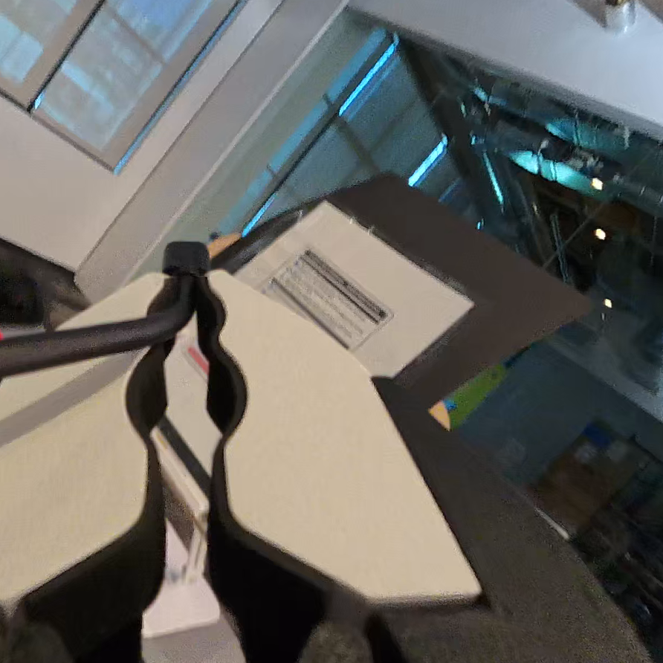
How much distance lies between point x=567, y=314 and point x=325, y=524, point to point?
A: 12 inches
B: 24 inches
B
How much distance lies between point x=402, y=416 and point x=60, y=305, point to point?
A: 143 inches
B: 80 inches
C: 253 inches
A
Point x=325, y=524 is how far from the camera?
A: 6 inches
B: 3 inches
B
